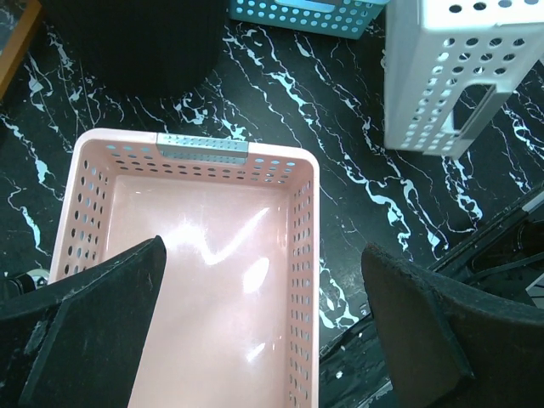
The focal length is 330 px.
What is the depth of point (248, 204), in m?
0.370
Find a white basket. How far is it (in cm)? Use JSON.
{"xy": [446, 47], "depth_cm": 25.3}
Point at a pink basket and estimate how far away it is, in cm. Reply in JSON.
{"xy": [231, 206], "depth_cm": 36.7}
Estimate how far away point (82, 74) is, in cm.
41.2
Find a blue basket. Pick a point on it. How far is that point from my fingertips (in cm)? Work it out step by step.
Where the fingertips would meet: at (261, 248), depth: about 14.9 cm
Blue basket: at (344, 19), depth: about 44.1 cm
Forward = object depth - fingertip depth = 44.1 - 14.9 = 29.2 cm
Right of the fingertips: about 10.7 cm
Down from the fingertips: about -26.9 cm
Total distance = sqrt(forward^2 + right^2 + down^2) = sqrt(29.2^2 + 10.7^2 + (-26.9)^2) = 41.1 cm
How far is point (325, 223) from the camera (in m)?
0.415
